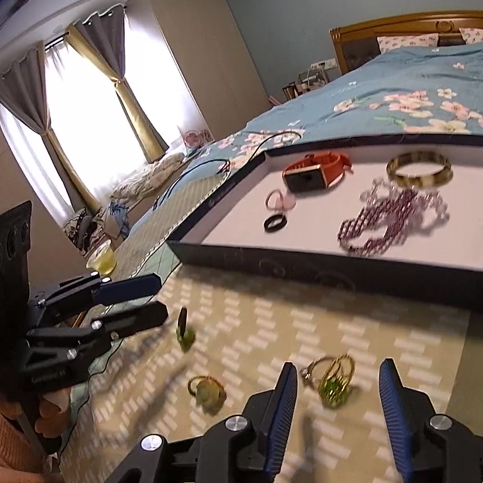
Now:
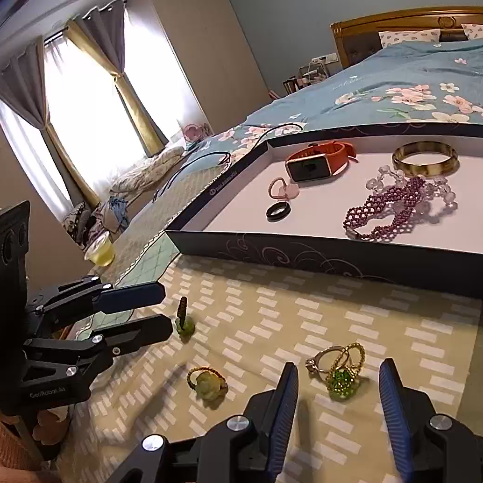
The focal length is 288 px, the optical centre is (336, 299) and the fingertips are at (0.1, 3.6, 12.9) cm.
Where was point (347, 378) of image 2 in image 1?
[338, 387]
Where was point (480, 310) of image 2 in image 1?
[468, 321]
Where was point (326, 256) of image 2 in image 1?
[320, 269]
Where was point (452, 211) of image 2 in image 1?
[443, 222]
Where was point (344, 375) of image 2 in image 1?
[335, 384]
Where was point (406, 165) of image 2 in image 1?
[399, 176]
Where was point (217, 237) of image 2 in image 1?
[215, 249]
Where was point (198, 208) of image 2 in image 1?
[197, 219]
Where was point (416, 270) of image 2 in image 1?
[406, 283]
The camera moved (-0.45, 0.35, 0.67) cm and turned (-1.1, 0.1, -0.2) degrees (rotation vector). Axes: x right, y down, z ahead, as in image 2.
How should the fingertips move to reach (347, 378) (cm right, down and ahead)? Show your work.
In image 1: (338, 387)
Lens distortion: small
Corrected for the turn = (338, 387) rotated by (1.1, -0.1, 0.2) degrees = (337, 381)
Shift in x = 337 - 347 = -10 px
Pixels from centre = 337 - 336 = 1 px
Depth = (focal length * move right - pixels from centre * move ahead) / shift = (288 * (-0.45) - 1 * 0.67) / (-10) = (-129.6 - 0.67) / (-10) = -130.27 / (-10) = 13.0 cm
Right of the camera = (x - centre x) * depth / focal length = (347 - 336) * 13.0 / 288 = 0.5 cm
Down from the camera = (y - centre y) * depth / focal length = (378 - 299) * 13.0 / 288 = 3.6 cm
Offset = (right, down, depth) - fingertips = (0.5, 3.6, 13.0) - (0.1, 3.6, 12.9) = (0.4, 0.0, 0.1) cm
Would closing now pinch that exact spot? yes
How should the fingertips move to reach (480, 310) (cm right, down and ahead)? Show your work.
In image 1: (468, 321)
Lens distortion: too large to triangulate
Depth ~ 13.6 cm
Right of the camera ~ 7.5 cm
Down from the camera ~ 0.6 cm
Offset = (right, down, depth) - fingertips = (7.5, 0.6, 13.6) - (0.1, 3.6, 12.9) = (7.4, -3.0, 0.7) cm
Would closing now pinch that exact spot? no
